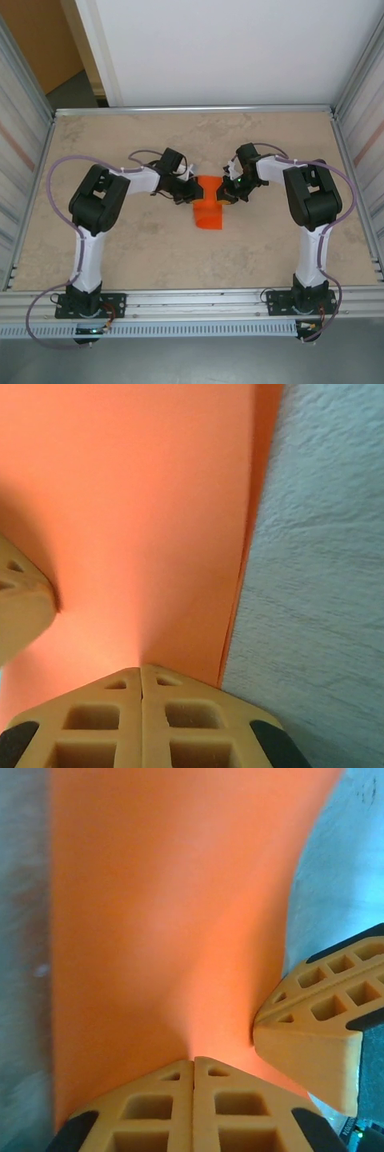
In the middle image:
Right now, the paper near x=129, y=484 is 6cm from the gripper tips.
